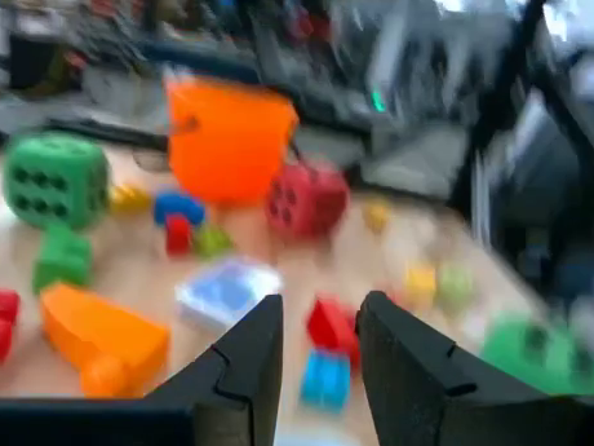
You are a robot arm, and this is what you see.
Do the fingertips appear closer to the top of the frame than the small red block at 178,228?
No.
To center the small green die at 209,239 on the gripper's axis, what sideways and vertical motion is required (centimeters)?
8.7 centimeters to the left / 9.9 centimeters down.
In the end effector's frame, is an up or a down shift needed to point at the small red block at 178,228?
Down.
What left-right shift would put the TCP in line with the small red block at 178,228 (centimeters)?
11.6 centimeters to the left.
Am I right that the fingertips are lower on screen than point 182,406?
No.
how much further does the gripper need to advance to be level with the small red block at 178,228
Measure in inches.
12.2 inches.
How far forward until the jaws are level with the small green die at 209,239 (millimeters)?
320 millimeters.
